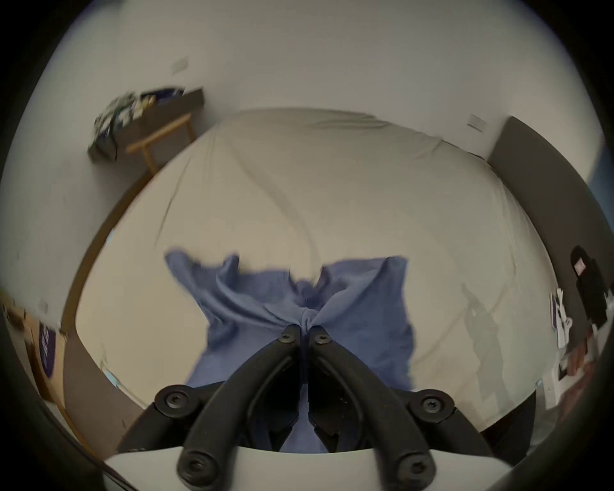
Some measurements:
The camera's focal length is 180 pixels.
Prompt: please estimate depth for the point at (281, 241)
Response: 383 mm or so.

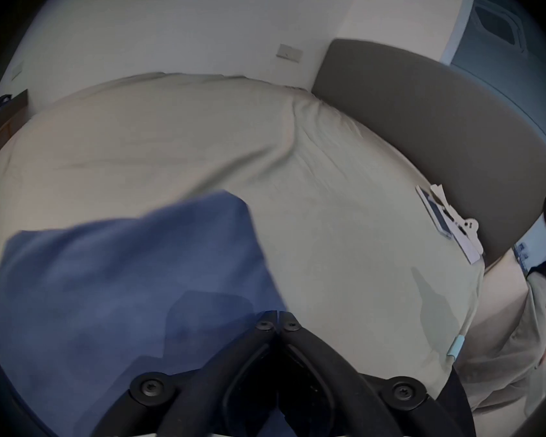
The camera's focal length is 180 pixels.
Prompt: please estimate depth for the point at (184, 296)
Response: 112 mm or so.

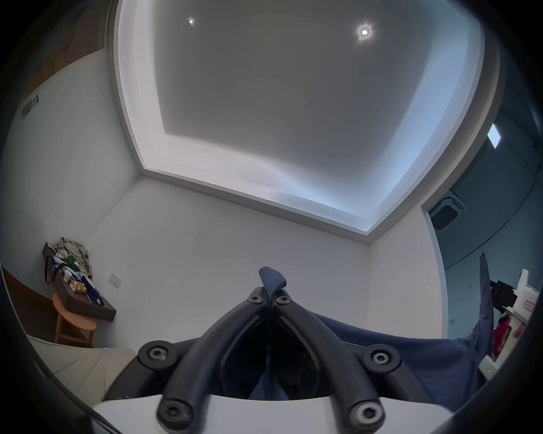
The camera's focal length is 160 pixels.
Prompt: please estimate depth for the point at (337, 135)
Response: 1157 mm or so.

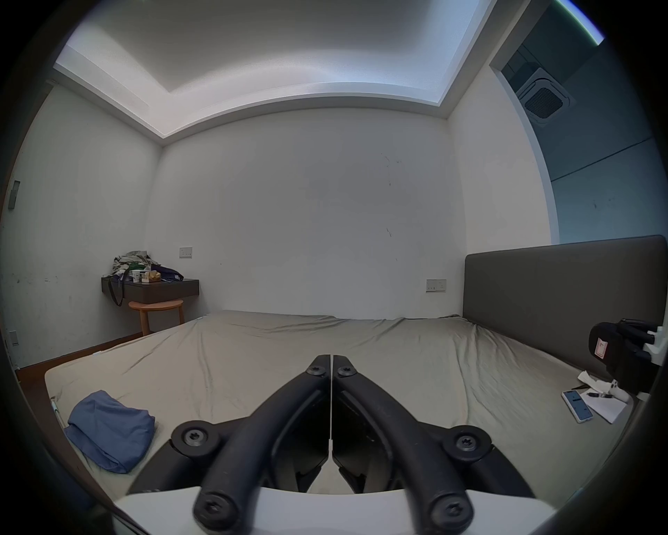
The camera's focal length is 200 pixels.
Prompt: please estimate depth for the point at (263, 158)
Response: 1487 mm or so.

